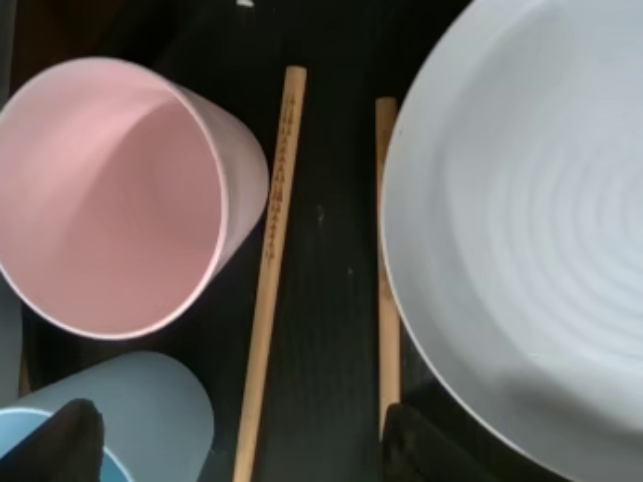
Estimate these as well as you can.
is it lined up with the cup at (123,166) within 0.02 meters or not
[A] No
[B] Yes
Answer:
[A]
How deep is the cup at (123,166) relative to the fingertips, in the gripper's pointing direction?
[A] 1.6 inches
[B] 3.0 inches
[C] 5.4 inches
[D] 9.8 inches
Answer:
[C]
